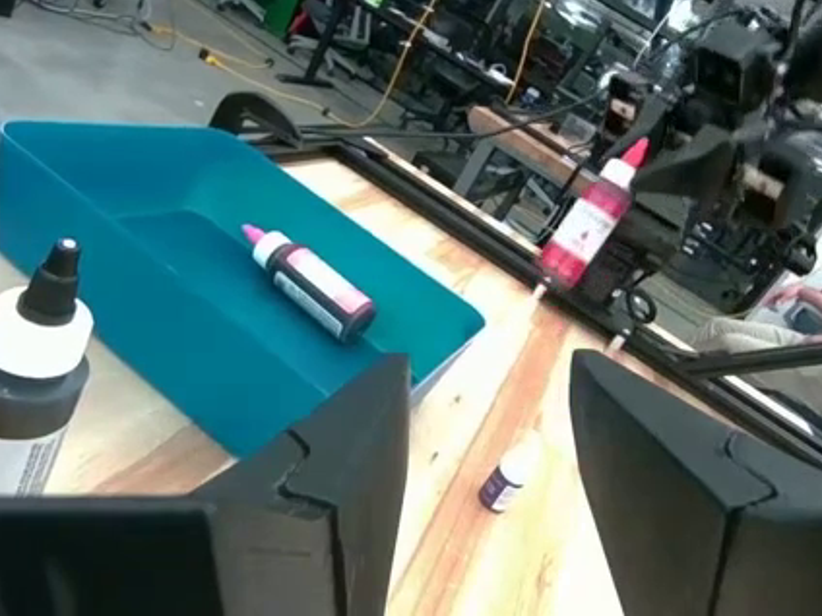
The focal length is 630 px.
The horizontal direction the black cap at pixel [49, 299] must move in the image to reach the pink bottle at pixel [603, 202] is right.
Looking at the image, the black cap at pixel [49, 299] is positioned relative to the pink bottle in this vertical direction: down.
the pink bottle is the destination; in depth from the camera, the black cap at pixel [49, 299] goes farther
